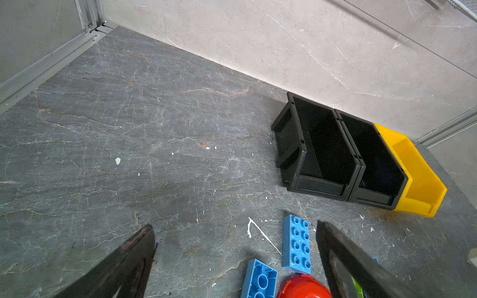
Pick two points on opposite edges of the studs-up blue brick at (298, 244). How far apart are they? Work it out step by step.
Real size ~ 3.8 cm
Edge pixels: (282, 244), (309, 244)
Size in pixels = 309 - 282 = 27 px
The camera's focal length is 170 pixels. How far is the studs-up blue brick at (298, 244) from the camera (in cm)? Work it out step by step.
Depth = focal length * real size / size in pixels = 170 * 3.8 / 27 = 23.9 cm
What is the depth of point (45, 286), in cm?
15.1
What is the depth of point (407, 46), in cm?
45.0
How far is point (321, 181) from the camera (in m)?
0.282
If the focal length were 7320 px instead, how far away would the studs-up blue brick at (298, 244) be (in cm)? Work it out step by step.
Depth = focal length * real size / size in pixels = 7320 * 3.8 / 27 = 1030.2 cm
